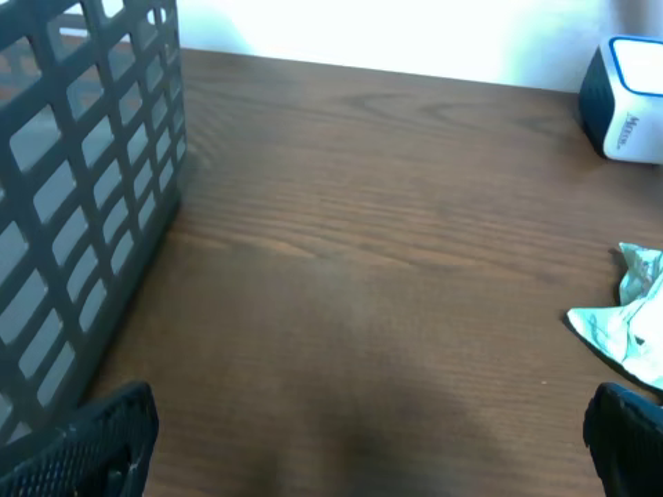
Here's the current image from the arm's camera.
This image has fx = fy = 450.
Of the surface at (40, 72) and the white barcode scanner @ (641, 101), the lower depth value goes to the surface at (40, 72).
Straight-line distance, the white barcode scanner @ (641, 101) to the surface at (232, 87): 41 centimetres.
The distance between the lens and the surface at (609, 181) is 40 centimetres.
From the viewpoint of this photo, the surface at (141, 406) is 10 centimetres away.
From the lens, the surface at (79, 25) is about 21 centimetres away.
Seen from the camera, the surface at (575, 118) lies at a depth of 49 centimetres.
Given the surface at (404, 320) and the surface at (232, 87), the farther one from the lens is the surface at (232, 87).
